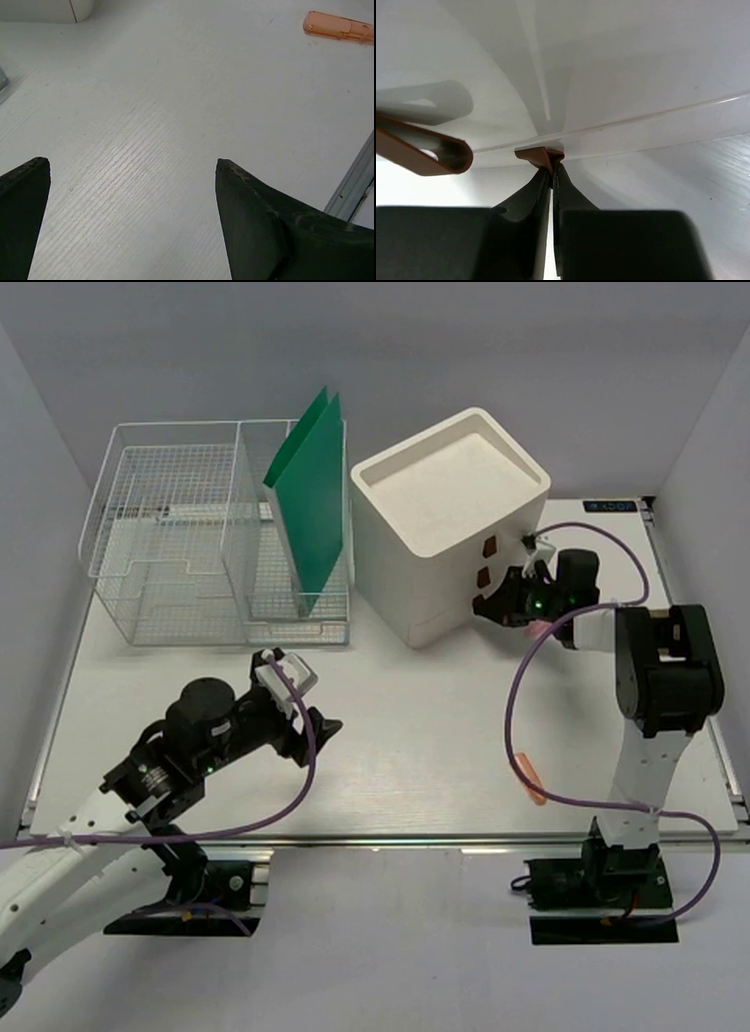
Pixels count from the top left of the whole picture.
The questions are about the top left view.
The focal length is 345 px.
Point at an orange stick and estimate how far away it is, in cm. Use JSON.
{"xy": [343, 28], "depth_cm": 38.7}
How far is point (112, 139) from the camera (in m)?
0.357
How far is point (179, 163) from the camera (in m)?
0.345
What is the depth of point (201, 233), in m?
0.318
